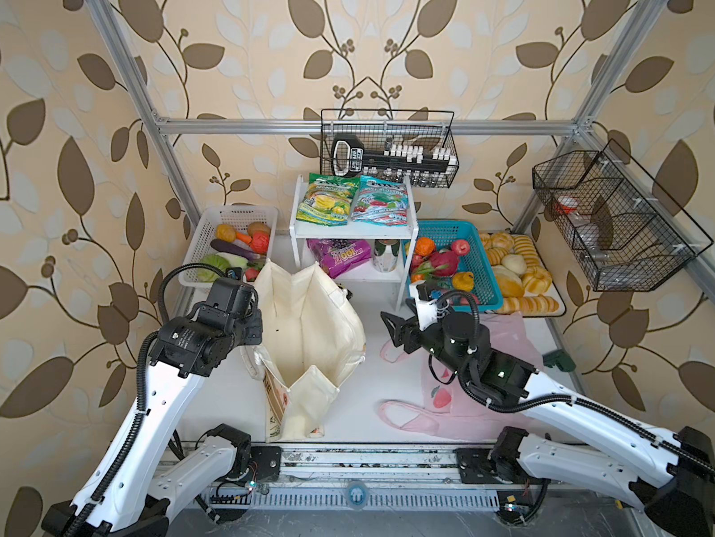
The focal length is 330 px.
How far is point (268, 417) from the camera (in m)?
0.815
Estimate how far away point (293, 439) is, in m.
0.783
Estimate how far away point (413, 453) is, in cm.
77.4
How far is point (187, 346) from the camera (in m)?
0.436
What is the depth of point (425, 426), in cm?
81.0
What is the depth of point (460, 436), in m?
0.766
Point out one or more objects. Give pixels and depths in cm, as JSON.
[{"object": "pink dragon fruit", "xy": [445, 263], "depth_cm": 102.8}, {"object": "brown potato", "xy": [225, 232], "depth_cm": 114.0}, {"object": "red tomato", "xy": [260, 242], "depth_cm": 109.1}, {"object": "orange fruit", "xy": [425, 245], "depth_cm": 104.8}]
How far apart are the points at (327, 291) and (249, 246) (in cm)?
46.3
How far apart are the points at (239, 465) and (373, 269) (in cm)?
55.0
